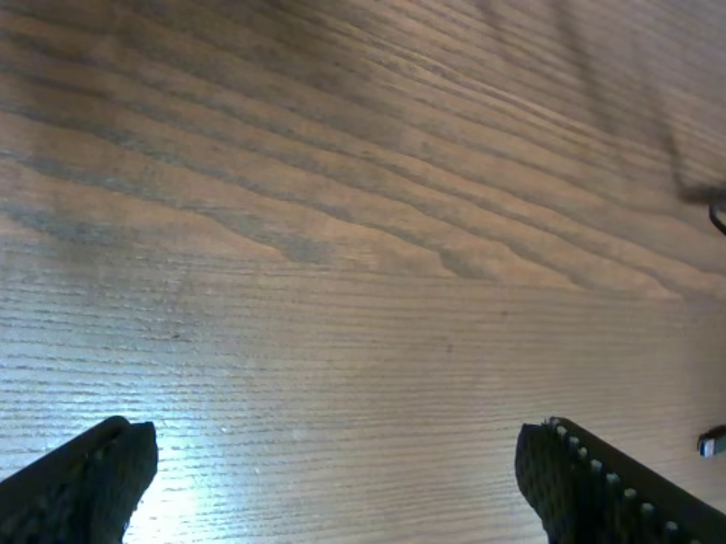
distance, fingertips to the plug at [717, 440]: 16.5 inches
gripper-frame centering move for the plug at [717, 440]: right 11.6 inches, then down 8.3 inches
